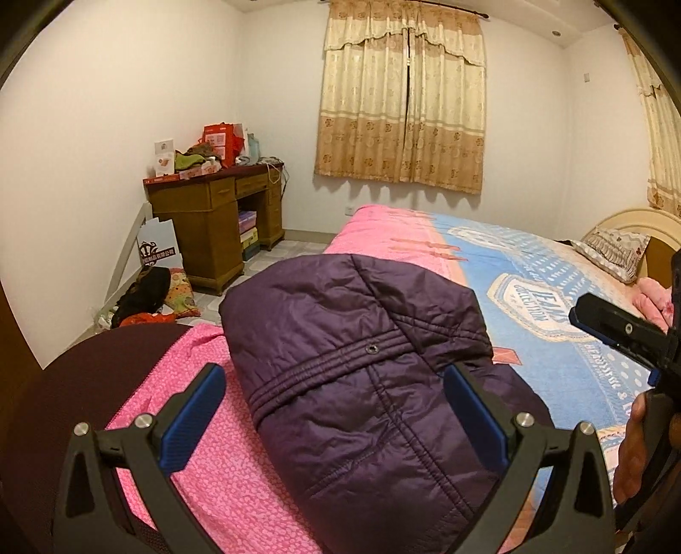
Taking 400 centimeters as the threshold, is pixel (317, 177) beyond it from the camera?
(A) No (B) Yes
(A)
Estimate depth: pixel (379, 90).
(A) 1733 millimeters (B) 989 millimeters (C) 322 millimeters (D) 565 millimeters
(A)
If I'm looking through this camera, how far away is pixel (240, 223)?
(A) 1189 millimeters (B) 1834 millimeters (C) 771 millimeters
(B)
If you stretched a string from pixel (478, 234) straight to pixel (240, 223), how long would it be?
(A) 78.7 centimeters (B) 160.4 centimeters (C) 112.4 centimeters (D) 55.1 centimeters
(B)
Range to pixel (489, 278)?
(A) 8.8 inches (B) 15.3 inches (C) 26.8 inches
(C)
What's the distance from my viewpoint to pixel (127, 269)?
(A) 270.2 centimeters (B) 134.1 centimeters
(B)
